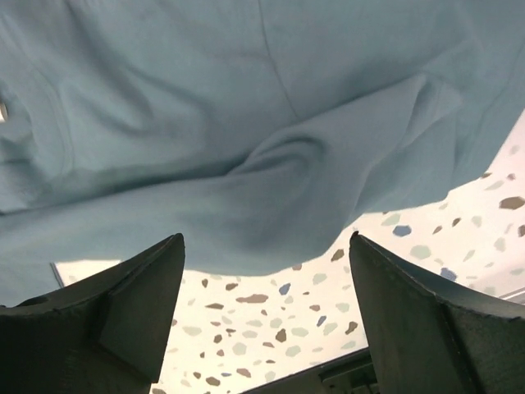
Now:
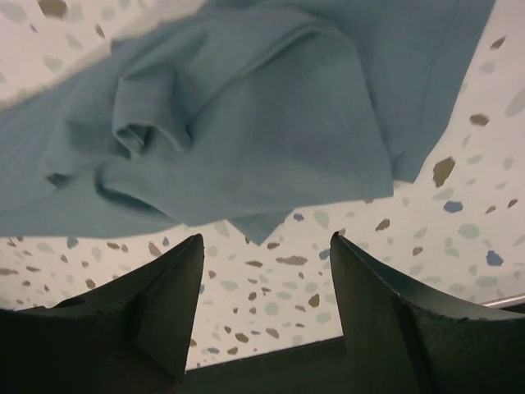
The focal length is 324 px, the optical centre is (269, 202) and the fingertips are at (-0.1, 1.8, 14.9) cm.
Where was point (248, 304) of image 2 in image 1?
[214, 347]
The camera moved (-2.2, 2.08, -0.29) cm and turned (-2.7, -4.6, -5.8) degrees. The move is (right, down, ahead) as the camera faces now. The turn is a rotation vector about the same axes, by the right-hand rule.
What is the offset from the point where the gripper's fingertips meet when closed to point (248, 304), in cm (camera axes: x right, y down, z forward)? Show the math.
Same point in image 1: (214, 347)
Lens distortion: small
Corrected for the turn = (214, 347) rotated by (2.7, 4.6, 5.8) degrees = (228, 323)
Parallax in x = 228 − 248 = -20 px
Pixels from centre = 228 − 269 = -41 px
Depth = (focal length × move right − pixels from centre × move ahead) ÷ parallax = (324 × (-2.2) − (-41) × (-0.29)) ÷ (-20) = (-712.8 − 11.89) ÷ (-20) = -724.69 ÷ (-20) = 36.2 cm
Right of the camera = (x − centre x) × depth ÷ focal length = (248 − 269) × 36.2 ÷ 324 = -2.3 cm
Down from the camera = (y − centre y) × depth ÷ focal length = (304 − 202) × 36.2 ÷ 324 = 11.4 cm
Offset = (right, down, depth) − fingertips = (-2.3, 11.4, 36.2) − (-0.1, 1.8, 14.9) = (-2.2, 9.6, 21.3) cm
Would closing now pinch that exact spot? no
